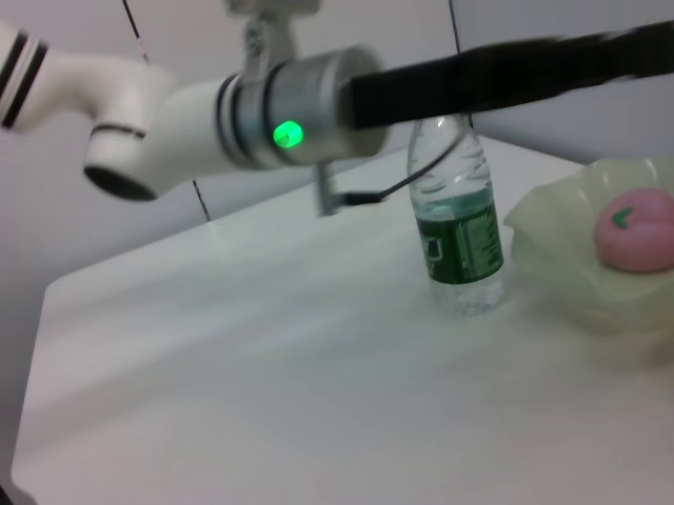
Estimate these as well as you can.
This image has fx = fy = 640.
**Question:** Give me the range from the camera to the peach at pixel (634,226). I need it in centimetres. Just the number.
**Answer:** 46.9

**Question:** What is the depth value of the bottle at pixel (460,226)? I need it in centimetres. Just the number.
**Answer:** 46.3

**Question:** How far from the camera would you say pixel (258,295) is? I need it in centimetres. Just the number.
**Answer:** 62.7

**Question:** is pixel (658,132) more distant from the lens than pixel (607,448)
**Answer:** yes

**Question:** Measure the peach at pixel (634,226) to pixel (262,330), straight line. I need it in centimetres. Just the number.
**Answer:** 31.0

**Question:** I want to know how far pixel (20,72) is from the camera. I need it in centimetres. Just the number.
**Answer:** 41.8

